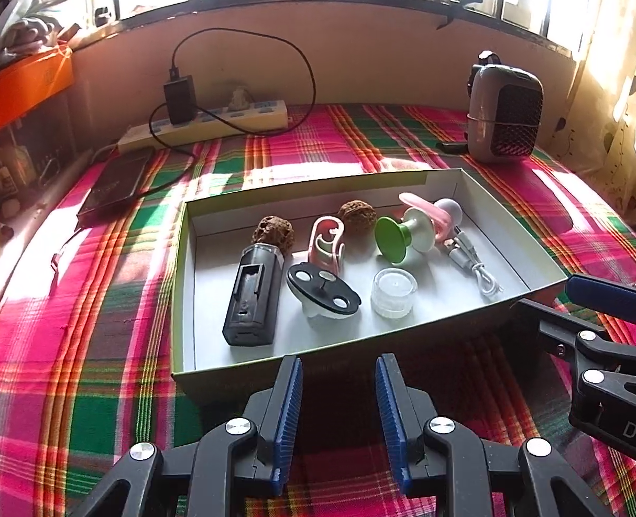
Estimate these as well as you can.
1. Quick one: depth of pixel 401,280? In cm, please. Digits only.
19.4
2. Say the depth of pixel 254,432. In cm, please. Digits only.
7.5
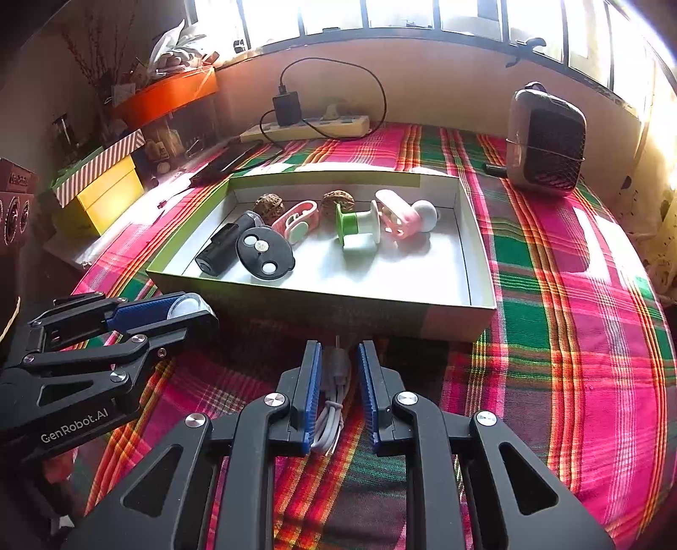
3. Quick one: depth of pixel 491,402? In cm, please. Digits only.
11.5
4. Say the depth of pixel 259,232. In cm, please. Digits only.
19.3
